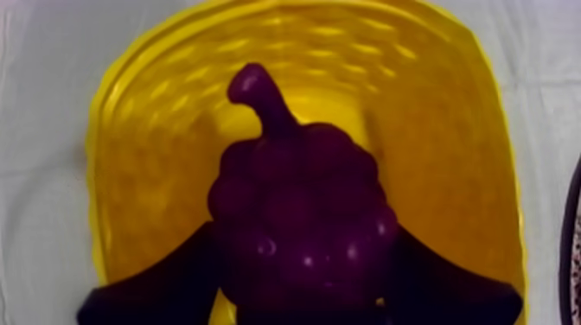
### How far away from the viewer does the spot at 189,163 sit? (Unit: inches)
8.7 inches

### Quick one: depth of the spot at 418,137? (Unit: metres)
0.201 metres

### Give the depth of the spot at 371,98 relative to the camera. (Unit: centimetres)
23.1 centimetres

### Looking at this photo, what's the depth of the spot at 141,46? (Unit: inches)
5.5 inches

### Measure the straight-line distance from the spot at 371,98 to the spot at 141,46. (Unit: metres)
0.158 metres

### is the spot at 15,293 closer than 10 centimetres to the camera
No

